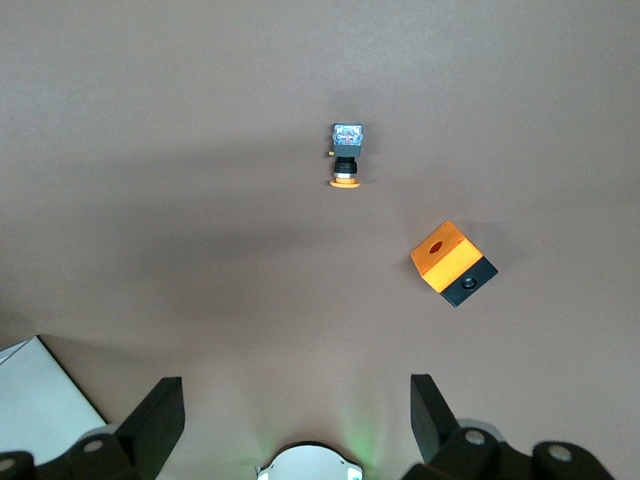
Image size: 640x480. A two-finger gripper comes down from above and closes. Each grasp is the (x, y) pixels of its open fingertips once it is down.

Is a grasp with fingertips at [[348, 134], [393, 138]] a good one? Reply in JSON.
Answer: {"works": false, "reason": "finger_hits_object"}

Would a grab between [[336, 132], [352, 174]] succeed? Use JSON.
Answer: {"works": false, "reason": "too_narrow"}

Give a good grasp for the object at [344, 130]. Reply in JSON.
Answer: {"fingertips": [[321, 152], [366, 154]]}

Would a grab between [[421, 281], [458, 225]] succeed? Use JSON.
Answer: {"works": true}

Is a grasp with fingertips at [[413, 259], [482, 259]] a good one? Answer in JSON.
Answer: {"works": false, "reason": "finger_hits_object"}

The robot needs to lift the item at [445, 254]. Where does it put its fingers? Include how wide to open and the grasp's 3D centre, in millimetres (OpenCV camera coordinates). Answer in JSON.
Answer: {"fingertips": [[425, 284], [483, 245]], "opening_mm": 89, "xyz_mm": [171, 31, 504]}

